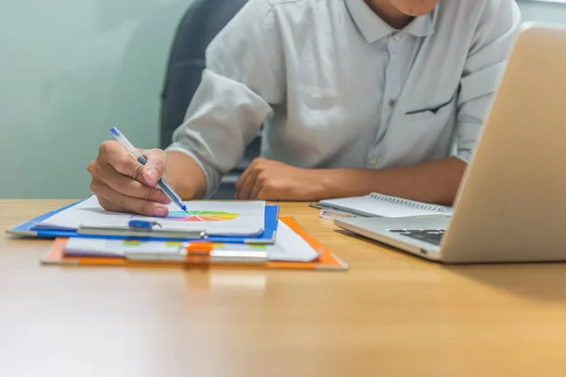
A ruler laid along the clipboard clip at (x=142, y=230) would read about 0.107 m.
Along the camera's viewing axis, the document at (x=174, y=219) is 0.754 m out.
Measured from the camera, the clipboard at (x=204, y=258) is 0.626 m away.
